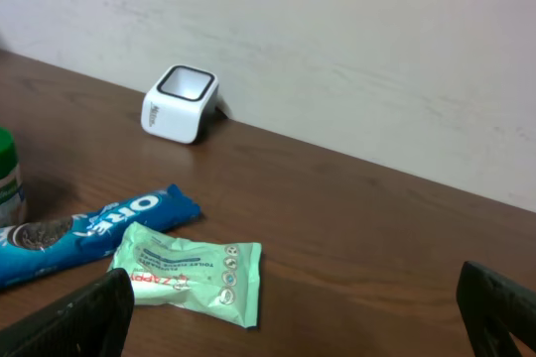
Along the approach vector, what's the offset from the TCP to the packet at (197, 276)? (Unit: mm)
roughly 129 millimeters

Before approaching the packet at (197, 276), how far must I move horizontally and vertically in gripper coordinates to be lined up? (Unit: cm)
7.5 centimeters to the left; 10.8 centimeters down

